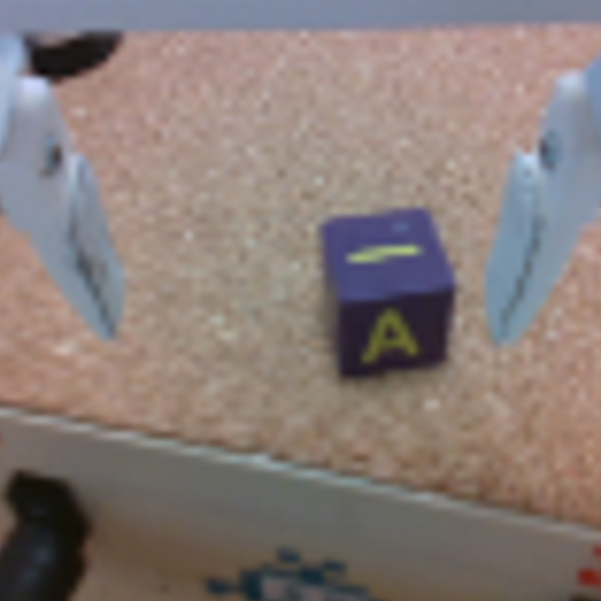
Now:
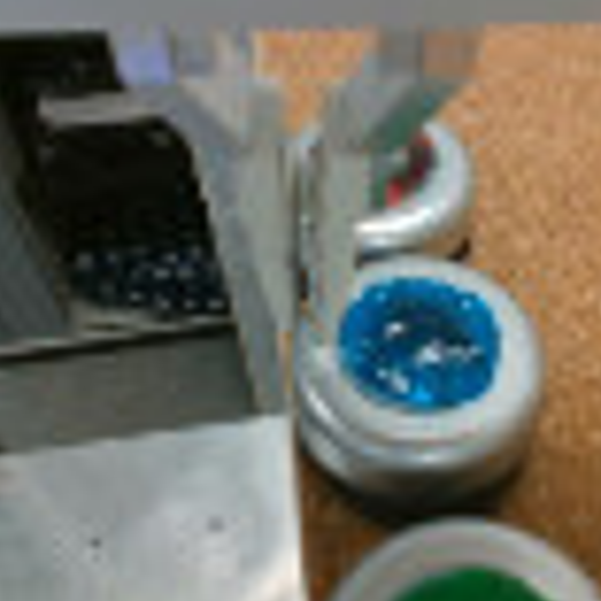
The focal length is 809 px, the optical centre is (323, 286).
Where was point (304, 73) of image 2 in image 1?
out of view
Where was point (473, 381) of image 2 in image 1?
out of view
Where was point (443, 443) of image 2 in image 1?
out of view
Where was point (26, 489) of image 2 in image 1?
out of view
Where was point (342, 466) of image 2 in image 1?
out of view
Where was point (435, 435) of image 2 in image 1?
out of view
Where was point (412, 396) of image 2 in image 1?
out of view
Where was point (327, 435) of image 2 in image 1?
out of view
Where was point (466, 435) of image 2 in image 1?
out of view
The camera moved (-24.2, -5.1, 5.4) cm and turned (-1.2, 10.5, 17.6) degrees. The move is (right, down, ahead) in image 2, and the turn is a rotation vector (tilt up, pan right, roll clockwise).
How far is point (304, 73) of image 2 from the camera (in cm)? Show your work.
Same point in image 1: out of view, so can't triangulate
Depth by eye ≈ 36.5 cm
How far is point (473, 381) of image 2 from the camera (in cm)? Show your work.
Same point in image 1: out of view, so can't triangulate
Depth by eye ≈ 20.5 cm
